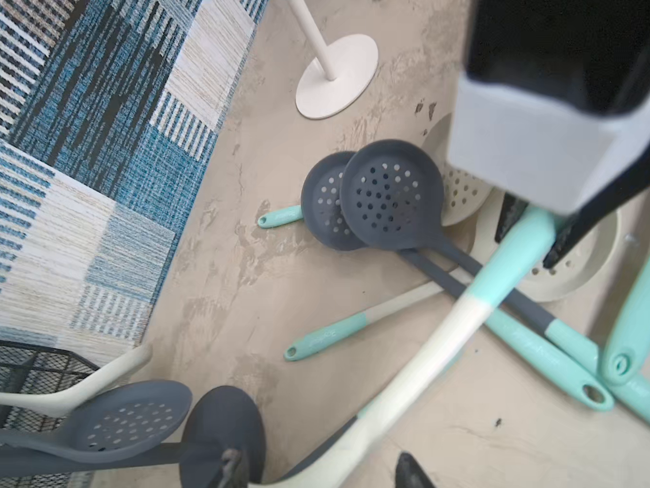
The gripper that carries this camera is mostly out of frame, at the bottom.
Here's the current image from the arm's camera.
Distance from the end of the fingers to the handle at pixel (310, 344), please.
A: 26 cm
B: 13 cm
C: 6 cm
D: 3 cm
A
